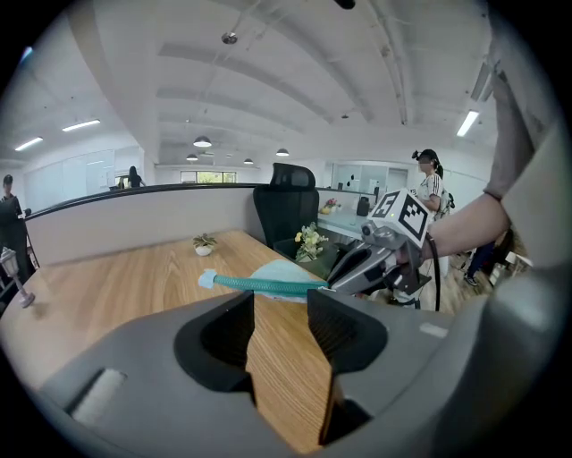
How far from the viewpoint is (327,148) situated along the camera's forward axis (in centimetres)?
490.1

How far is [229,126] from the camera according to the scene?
4439 mm

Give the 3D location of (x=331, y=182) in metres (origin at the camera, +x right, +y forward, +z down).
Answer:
(2.160, 5.592, -1.931)

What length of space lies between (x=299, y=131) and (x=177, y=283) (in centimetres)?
660.6

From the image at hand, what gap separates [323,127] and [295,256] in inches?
234.91

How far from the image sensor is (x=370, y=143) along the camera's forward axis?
12.503 feet

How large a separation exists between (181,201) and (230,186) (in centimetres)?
26.6

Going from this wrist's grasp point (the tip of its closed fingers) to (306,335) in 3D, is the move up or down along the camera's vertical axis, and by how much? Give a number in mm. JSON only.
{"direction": "down", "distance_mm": 159}

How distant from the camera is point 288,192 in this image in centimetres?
86.9

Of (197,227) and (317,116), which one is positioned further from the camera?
(317,116)

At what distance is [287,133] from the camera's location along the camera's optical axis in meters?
5.577

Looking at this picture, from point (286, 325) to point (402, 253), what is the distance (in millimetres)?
246

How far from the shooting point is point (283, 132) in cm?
549.3

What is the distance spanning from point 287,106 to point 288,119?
0.957 metres

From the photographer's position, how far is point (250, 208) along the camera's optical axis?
2.739 feet

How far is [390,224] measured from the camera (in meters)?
0.163

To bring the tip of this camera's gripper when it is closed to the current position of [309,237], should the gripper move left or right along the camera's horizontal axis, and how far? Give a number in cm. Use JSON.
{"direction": "right", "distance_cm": 17.3}

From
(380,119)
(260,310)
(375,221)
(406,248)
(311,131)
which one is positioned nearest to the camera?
(406,248)

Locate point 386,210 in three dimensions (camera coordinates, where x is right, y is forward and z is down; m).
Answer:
(0.164, 0.181, -0.024)

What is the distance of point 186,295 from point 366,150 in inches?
224.47

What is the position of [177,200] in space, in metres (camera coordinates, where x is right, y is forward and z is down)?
(-0.500, 0.545, -0.119)

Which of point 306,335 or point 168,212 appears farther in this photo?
point 168,212

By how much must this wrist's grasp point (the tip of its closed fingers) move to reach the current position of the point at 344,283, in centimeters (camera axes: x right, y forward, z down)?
(7.8, 5.9, 2.6)

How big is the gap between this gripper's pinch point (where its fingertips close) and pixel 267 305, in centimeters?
22.5

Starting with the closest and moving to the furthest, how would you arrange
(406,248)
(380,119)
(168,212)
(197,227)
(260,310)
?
(406,248), (260,310), (168,212), (197,227), (380,119)

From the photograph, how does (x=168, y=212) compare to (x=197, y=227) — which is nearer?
(x=168, y=212)

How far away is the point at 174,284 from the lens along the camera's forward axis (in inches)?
11.86
